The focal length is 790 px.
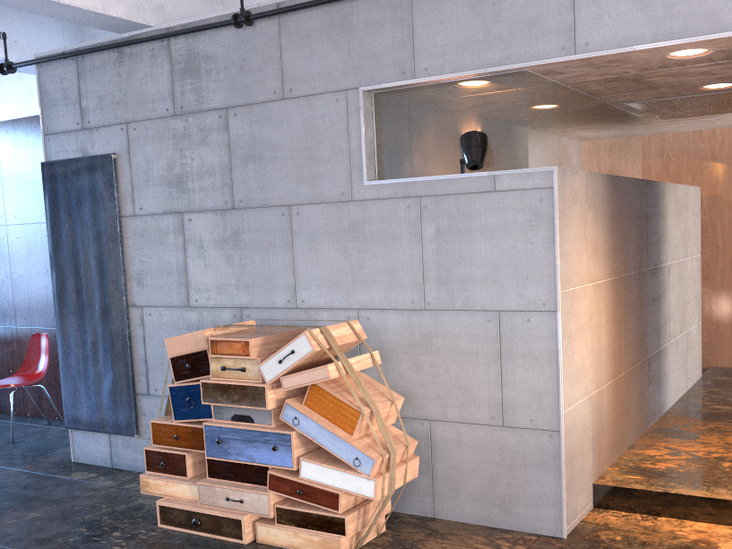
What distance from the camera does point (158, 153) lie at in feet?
19.9

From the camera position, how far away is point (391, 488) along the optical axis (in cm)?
442

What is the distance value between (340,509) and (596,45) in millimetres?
2893

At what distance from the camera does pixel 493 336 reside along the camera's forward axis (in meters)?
4.64

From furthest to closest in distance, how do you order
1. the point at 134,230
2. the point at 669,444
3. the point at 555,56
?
the point at 134,230 > the point at 669,444 > the point at 555,56

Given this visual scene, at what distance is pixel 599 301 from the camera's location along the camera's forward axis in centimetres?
506

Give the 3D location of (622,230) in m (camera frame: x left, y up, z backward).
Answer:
(-1.81, 0.31, -5.50)

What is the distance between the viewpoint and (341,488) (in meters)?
4.42

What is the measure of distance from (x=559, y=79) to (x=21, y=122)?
19.6 feet

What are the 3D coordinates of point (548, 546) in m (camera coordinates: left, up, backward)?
(-1.04, -1.55, -4.37)

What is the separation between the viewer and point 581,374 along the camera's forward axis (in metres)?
4.74

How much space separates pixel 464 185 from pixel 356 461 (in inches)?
67.4

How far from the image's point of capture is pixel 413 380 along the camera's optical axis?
4.97 meters

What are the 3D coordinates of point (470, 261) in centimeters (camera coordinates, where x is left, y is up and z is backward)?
(-62, 7, -469)

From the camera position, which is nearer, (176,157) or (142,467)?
(176,157)

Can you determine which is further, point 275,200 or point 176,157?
point 176,157

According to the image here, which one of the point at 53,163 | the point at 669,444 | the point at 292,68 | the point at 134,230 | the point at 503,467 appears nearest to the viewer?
the point at 503,467

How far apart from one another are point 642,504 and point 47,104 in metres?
5.46

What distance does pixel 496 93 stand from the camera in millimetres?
4644

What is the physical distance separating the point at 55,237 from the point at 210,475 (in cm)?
275

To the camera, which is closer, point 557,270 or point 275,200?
point 557,270

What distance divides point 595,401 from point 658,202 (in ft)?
7.25

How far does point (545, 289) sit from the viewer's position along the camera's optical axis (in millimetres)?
4446
